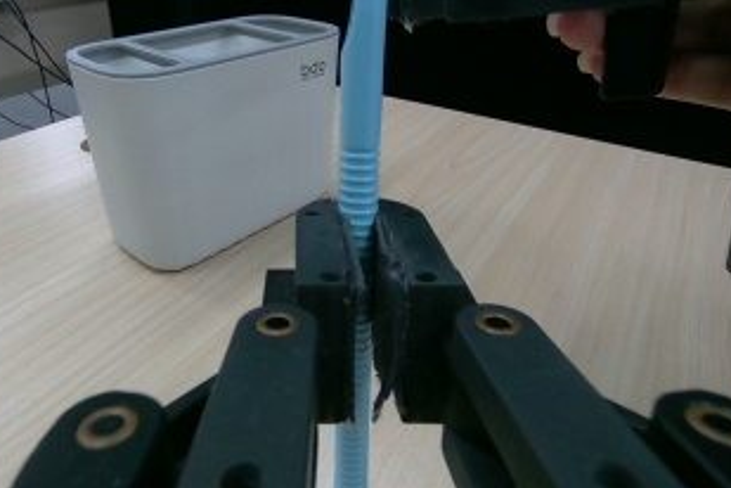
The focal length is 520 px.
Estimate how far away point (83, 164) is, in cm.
40.7
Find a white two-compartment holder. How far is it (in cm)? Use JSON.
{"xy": [209, 95], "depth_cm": 25.1}
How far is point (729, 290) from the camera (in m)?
0.284
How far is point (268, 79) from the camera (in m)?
0.275
